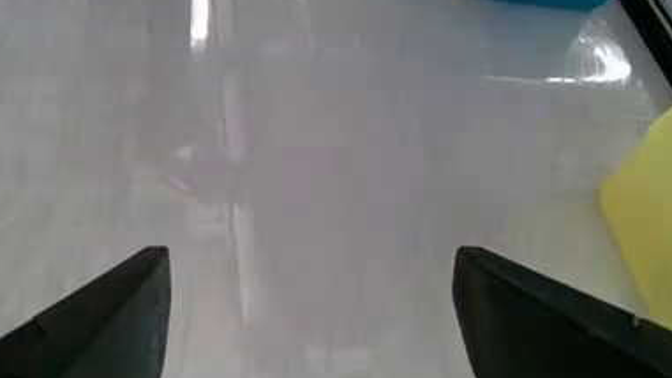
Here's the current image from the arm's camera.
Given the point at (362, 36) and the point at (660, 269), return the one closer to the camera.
The point at (660, 269) is closer.
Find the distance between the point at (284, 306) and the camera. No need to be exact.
I'd estimate 10 inches.
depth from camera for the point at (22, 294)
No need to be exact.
That's 8 inches.
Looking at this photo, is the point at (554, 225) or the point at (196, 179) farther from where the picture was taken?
Looks like the point at (554, 225).
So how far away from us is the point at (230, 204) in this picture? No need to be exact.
I'd say 10 inches.
